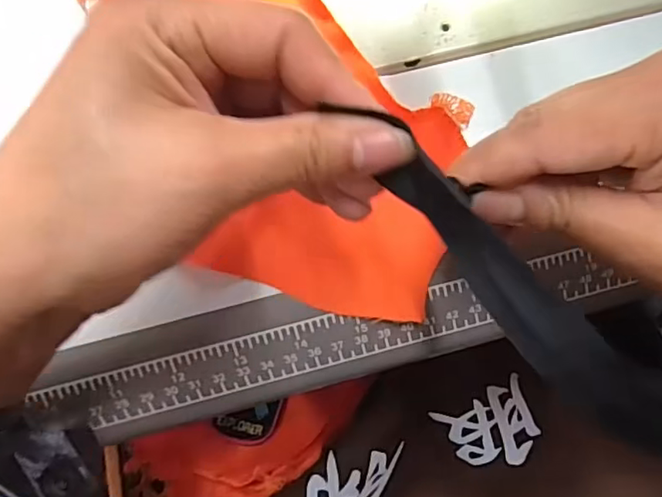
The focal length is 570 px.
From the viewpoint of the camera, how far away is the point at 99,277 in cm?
15.1

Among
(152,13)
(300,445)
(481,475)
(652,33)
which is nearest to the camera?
(152,13)

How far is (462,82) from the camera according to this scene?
9.64 inches

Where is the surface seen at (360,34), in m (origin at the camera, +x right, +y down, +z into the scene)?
(0.013, -0.097, 0.251)

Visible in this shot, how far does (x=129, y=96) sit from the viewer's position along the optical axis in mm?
150

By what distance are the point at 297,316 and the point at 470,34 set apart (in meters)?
0.147

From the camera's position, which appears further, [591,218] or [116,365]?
[116,365]

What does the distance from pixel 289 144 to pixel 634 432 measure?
24.8 cm

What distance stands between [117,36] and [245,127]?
0.125 ft

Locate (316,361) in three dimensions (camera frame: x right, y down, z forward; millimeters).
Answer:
(-5, 48, 254)

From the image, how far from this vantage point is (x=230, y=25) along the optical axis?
0.154 meters

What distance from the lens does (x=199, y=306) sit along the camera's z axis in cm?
24.8

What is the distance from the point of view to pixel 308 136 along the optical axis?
0.158 metres

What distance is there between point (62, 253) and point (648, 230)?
5.97 inches

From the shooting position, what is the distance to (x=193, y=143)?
149 mm

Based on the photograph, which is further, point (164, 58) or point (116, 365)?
point (116, 365)

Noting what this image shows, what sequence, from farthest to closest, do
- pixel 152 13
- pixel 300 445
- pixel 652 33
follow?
1. pixel 300 445
2. pixel 652 33
3. pixel 152 13

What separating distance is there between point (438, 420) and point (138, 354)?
0.178 m

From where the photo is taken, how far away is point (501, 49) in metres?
0.246

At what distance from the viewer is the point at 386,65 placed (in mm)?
250

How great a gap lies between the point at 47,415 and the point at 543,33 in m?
0.266

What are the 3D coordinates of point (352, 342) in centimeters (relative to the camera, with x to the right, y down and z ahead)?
(1.0, 3.9, 25.0)

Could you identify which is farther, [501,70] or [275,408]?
[275,408]
